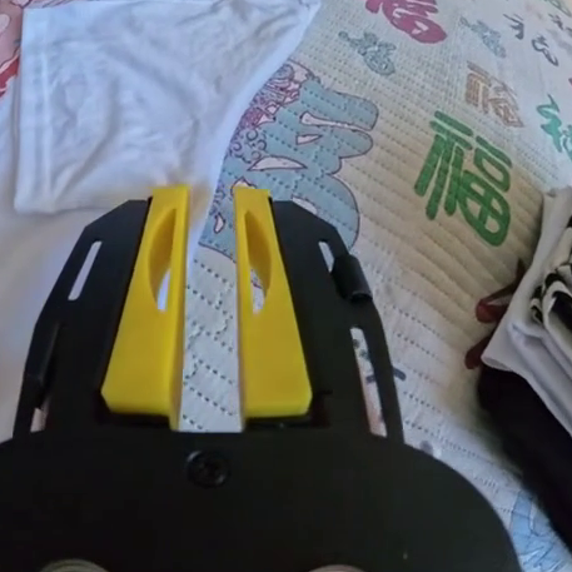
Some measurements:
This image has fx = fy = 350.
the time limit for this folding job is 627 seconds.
> What's the range from the camera to the spot at (x=286, y=235)?
3.8 in
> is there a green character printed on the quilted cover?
yes, there's a green character printed on it.
> How do the spot at (x=358, y=487) and the spot at (x=13, y=99) compare, which is closer to the camera?
The spot at (x=358, y=487)
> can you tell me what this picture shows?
a black gripper with yellow fingers is held over a quilted cover printed with colourful characters, with a white cloth at the left and a pile of black and white fabric at the right.
> Depth estimate for the spot at (x=393, y=167), please.
9.0 in
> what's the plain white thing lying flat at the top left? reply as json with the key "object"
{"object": "white cloth or garment"}
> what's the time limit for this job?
the time limit is 627 seconds.
